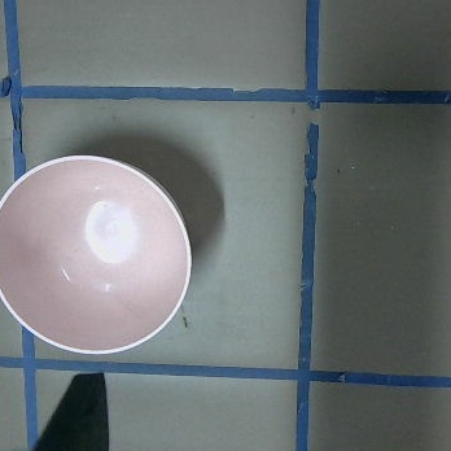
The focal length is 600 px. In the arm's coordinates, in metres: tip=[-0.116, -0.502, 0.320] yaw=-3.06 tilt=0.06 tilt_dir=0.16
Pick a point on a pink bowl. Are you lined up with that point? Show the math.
Pink bowl: at (90, 258)
Going straight down, the gripper lands at: (280, 193)
Gap right in the picture ≈ -0.158 m
Gap up in the picture ≈ -0.052 m
Picture right, in the arm's axes = (cos(yaw), sin(yaw)) = (cos(-3.06), sin(-3.06)) = (-0.997, -0.082)
Picture up, in the arm's axes = (-sin(yaw), cos(yaw)) = (0.082, -0.997)
Move = gap right * picture right + gap up * picture up = -0.158 * (-0.997, -0.082) + (-0.052) * (0.082, -0.997) = (0.153, 0.065) m
New position = tip + move = (-0.116, -0.502) + (0.153, 0.065) = (0.037, -0.437) m
Length of the move = sqrt(0.153^2 + 0.065^2) = 0.166 m
Lined up (within 0.02 m)? 0.166 >= 0.02, so no
